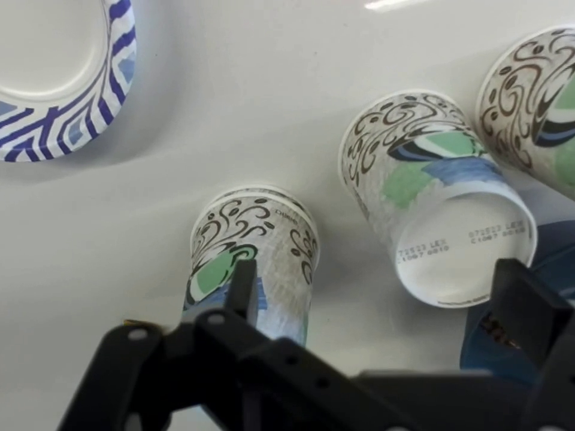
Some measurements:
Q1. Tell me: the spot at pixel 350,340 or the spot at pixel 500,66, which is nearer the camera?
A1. spot at pixel 500,66

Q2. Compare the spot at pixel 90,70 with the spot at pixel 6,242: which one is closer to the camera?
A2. spot at pixel 90,70

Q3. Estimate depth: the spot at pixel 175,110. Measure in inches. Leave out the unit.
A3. 11

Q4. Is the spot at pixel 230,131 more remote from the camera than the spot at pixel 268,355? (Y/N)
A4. Y.

